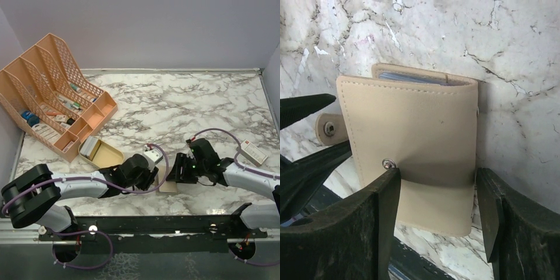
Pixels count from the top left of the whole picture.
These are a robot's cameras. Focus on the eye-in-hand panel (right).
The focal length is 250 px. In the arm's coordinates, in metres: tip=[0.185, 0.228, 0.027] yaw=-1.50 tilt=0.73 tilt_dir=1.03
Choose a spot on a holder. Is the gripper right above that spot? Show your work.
Holder: pixel (418, 128)
Going straight down, the gripper lands at: (439, 172)
Offset right in the image ≈ -0.006 m
Offset up in the image ≈ 0.029 m
Image right, in the arm's axes = (cos(yaw), sin(yaw)) = (cos(-1.50), sin(-1.50)) = (0.071, -0.997)
Image up, in the arm's axes = (-sin(yaw), cos(yaw)) = (0.997, 0.071)
Move = offset right × image right + offset up × image up = -0.006 × (0.071, -0.997) + 0.029 × (0.997, 0.071) = (0.028, 0.008) m
Goal = tip + move = (0.185, 0.228) + (0.028, 0.008) = (0.213, 0.236) m
Length of the move = √(0.028² + 0.008²) = 0.029 m
Lined up (within 0.02 m)? 0.029 ≥ 0.02, so no
